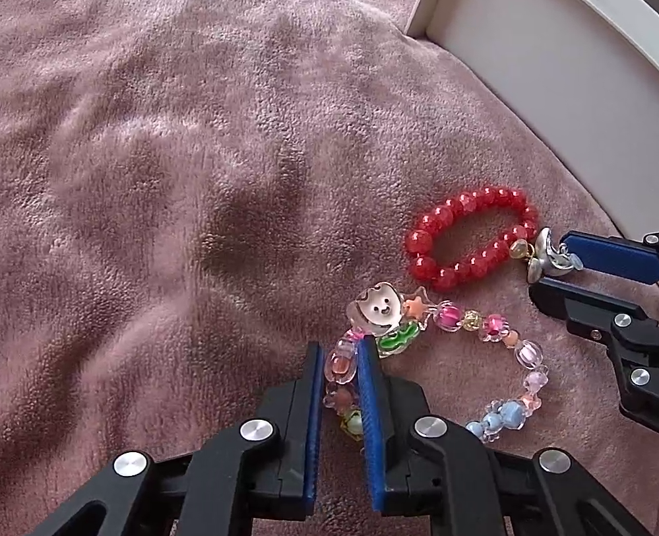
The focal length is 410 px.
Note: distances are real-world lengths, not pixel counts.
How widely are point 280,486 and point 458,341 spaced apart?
0.309ft

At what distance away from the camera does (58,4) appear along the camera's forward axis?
14.5cm

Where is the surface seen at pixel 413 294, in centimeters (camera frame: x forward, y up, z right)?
(14.8, -1.0, 3.1)

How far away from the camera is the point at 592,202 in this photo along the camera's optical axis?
0.21 metres

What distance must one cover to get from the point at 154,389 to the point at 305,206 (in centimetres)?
8.1

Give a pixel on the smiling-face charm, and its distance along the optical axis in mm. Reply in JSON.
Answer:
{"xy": [382, 308], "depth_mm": 138}

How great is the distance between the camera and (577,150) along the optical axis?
20.8 centimetres

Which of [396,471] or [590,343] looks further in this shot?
[590,343]

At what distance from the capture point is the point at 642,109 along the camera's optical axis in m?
0.16

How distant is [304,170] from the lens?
0.15 metres

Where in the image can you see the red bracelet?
[471,234]

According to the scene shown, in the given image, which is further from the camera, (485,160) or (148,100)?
(485,160)

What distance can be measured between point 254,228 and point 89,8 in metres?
0.16

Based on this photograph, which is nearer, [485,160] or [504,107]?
[485,160]

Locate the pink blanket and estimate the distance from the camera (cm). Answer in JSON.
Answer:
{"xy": [98, 125], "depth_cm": 12.9}

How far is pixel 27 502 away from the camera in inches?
2.96

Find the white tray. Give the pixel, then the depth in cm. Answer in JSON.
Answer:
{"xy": [560, 13], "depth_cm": 16.1}

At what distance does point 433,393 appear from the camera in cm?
13.1

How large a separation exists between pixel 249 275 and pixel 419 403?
66 mm

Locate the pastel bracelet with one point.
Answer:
(444, 366)

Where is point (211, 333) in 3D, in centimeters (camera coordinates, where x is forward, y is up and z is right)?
(11.5, -1.9, -3.5)

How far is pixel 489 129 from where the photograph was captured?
20.4cm
